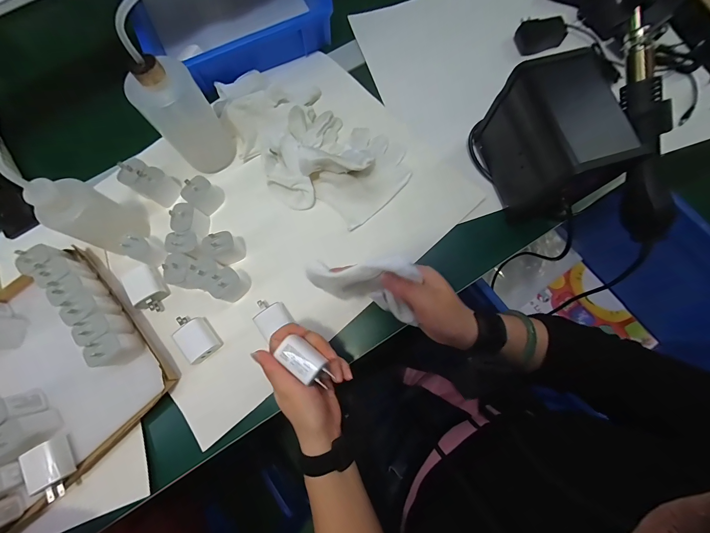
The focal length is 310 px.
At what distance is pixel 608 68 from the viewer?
0.504 m

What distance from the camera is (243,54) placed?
19.81 inches

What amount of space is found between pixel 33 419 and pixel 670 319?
1.126 metres

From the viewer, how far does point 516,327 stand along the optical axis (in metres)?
0.350

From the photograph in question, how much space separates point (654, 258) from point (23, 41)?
131.8 cm

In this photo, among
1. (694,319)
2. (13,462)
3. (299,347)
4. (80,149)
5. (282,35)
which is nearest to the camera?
(299,347)

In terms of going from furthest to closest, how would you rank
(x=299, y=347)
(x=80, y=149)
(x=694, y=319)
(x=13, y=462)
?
(x=694, y=319)
(x=80, y=149)
(x=13, y=462)
(x=299, y=347)

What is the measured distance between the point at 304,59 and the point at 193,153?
258 millimetres

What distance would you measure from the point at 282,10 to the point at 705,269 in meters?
0.903

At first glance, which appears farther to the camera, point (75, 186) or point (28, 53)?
point (28, 53)

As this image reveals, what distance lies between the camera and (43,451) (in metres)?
0.360

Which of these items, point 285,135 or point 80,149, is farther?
point 80,149

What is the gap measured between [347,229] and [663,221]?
398 millimetres

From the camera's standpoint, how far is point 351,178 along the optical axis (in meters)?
0.472

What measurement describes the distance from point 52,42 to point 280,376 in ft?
2.807

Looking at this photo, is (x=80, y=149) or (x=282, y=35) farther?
(x=80, y=149)

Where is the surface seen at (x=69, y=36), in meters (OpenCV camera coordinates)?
(-0.596, -0.480, 0.654)

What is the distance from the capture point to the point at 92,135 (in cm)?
60.7

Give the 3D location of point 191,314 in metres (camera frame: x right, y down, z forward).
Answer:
(-0.228, 0.067, 0.436)

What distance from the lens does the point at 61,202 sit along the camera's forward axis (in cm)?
35.3

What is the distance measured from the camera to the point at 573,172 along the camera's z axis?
0.337 m

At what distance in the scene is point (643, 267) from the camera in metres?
0.649

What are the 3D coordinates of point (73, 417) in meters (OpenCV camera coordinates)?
(-0.355, 0.190, 0.395)
